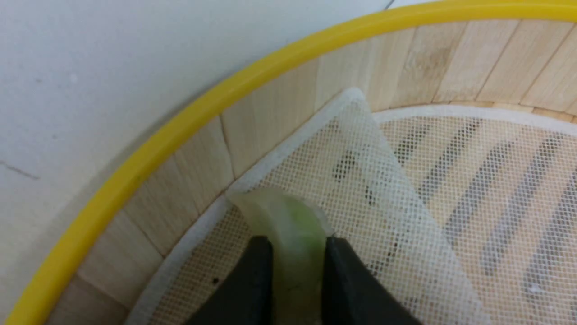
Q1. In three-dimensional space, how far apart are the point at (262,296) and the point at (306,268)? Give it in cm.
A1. ~2.7cm

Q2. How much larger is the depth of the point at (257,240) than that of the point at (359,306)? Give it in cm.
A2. ~3.3cm

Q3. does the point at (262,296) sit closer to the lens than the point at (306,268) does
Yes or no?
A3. Yes

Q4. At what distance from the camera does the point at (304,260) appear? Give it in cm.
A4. ~11.4cm

